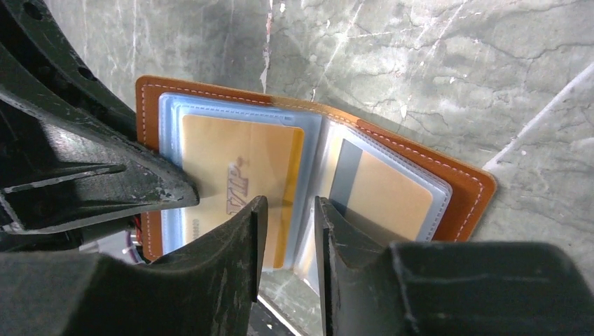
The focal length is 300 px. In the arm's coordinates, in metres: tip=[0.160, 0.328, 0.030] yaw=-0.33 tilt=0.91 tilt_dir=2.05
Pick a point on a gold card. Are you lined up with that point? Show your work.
Gold card: pixel (231, 168)
Where the gripper would land, going straight down: (299, 200)
Offset right in the image ≈ -0.019 m
Offset up in the image ≈ 0.020 m
Image right, in the arm's axes = (cos(yaw), sin(yaw)) = (cos(-0.33), sin(-0.33)) = (0.946, -0.324)
Image up, in the arm's axes = (-sin(yaw), cos(yaw)) = (0.324, 0.946)
Move = offset right × image right + offset up × image up = -0.019 × (0.946, -0.324) + 0.020 × (0.324, 0.946) = (-0.011, 0.025) m
New position = tip + move = (0.160, 0.328) + (-0.011, 0.025) = (0.149, 0.353) m
Length of the move = √((-0.011)² + 0.025²) = 0.027 m
Lined up (within 0.02 m)? 0.027 ≥ 0.02, so no
